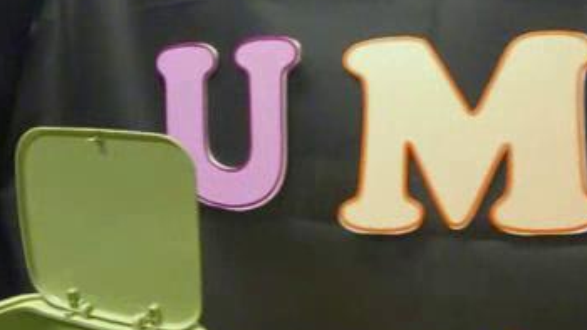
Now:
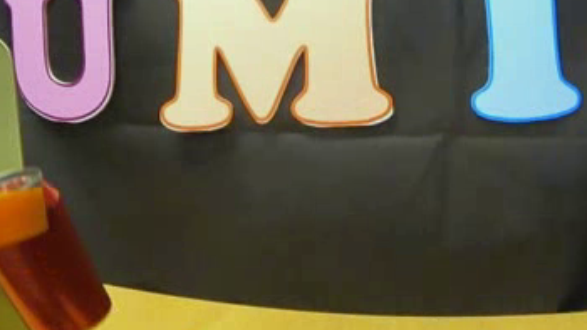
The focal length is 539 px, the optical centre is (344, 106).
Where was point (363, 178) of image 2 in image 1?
[563, 289]
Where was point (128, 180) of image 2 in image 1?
[297, 278]
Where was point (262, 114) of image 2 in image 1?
[457, 219]
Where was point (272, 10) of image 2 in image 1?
[471, 102]
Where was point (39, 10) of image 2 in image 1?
[199, 85]
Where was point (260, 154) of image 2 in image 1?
[451, 261]
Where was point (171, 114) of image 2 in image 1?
[353, 215]
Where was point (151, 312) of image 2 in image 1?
out of view
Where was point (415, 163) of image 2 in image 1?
out of view
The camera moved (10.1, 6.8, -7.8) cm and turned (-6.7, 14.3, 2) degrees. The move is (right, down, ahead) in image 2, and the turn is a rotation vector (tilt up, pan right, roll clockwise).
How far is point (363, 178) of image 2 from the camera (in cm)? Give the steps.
Match in image 1: (563, 289)
Lens distortion: too large to triangulate
Depth by eye ≈ 77.9 cm
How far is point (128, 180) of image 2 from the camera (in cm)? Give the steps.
Match in image 1: (297, 278)
Lens distortion: too large to triangulate
Depth by eye ≈ 81.4 cm
